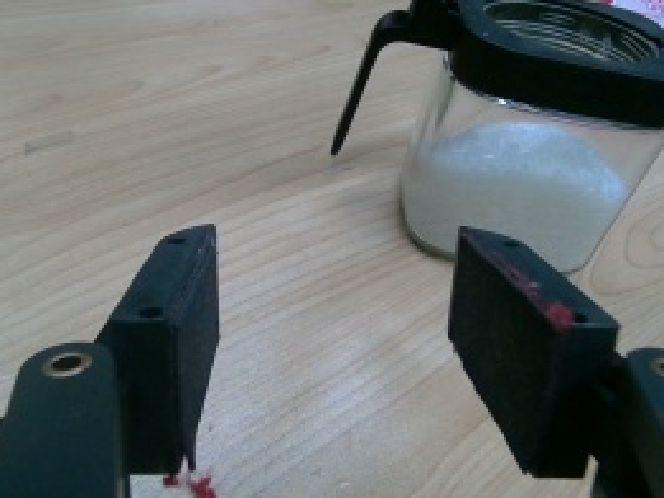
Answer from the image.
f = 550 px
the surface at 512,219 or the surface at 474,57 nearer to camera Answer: the surface at 474,57
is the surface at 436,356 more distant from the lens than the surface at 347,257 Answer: no
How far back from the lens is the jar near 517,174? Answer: 188 millimeters
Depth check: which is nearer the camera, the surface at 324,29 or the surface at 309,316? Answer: the surface at 309,316
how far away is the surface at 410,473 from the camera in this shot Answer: 147 millimeters
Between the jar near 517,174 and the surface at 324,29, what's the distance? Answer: 245 millimeters
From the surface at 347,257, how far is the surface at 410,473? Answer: 82 millimeters
